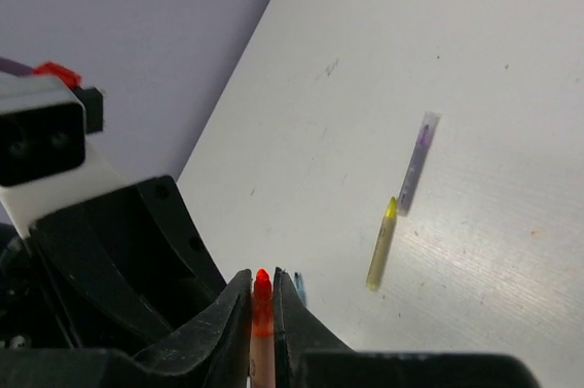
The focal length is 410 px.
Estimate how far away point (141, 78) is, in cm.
70.7
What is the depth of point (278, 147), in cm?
61.7
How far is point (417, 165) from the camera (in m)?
0.449
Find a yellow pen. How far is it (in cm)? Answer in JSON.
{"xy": [379, 256], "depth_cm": 44.4}
